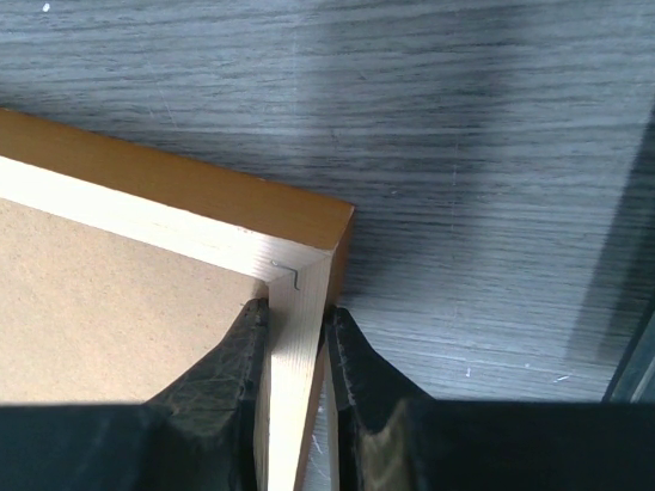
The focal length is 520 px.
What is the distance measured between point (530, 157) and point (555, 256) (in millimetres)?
27

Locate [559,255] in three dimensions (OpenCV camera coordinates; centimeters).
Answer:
(5.4, 0.2, 12.2)

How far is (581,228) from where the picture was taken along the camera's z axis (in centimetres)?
11.6

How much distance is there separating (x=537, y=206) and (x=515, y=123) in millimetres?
20

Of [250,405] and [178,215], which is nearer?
[250,405]

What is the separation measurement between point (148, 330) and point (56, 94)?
83 millimetres

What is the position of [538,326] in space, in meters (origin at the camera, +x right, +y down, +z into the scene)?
(0.055, 0.021, 0.136)

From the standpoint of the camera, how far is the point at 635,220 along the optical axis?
11.1 cm

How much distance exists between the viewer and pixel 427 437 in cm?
3.5

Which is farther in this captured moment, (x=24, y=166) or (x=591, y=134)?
(x=24, y=166)

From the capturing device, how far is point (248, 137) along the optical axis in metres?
0.13

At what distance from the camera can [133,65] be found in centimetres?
12.4

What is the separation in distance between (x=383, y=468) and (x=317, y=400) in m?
0.13

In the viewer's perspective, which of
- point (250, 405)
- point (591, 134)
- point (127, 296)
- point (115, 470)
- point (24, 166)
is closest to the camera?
point (115, 470)

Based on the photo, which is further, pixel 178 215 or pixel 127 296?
pixel 127 296

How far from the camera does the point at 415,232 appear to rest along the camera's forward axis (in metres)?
0.13

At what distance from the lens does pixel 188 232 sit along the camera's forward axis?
4.89 inches

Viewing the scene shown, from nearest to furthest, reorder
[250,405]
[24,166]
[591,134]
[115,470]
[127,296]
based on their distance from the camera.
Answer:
[115,470]
[250,405]
[591,134]
[24,166]
[127,296]

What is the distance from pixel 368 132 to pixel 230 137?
3.5 cm

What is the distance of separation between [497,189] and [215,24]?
72 millimetres

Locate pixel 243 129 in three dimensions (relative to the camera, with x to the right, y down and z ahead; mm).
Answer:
(-21, -28, 126)

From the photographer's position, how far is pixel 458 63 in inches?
4.03

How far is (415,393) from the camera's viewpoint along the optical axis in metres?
0.09
